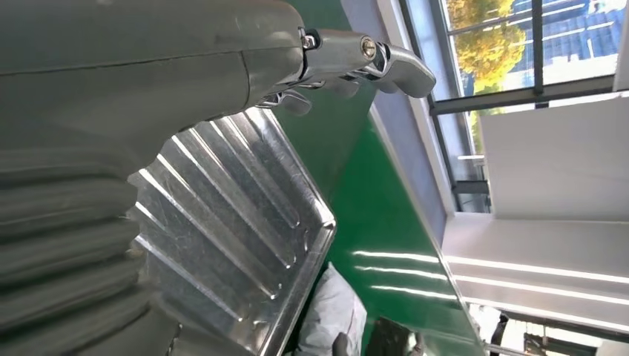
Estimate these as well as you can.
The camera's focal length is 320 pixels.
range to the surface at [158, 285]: 0.29 metres.
